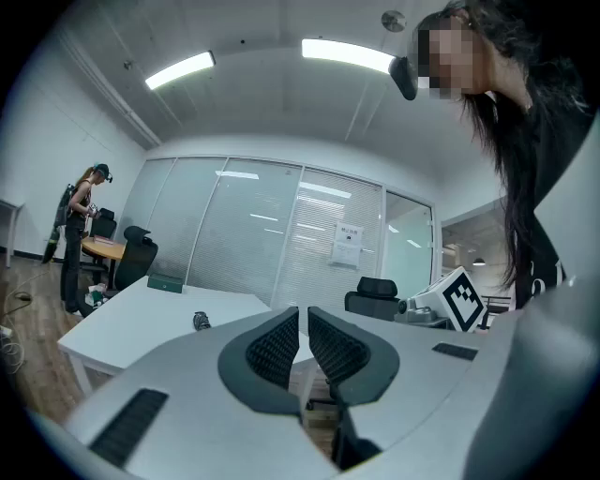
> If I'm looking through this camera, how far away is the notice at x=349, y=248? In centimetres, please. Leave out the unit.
152.0
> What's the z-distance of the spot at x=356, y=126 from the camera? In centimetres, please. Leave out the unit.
180.4
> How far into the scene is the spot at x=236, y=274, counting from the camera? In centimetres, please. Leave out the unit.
143.3
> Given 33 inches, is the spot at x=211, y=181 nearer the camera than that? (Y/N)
N
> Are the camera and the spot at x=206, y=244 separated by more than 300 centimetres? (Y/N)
N
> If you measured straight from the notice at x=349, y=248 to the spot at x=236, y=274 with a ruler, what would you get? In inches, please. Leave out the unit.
49.7
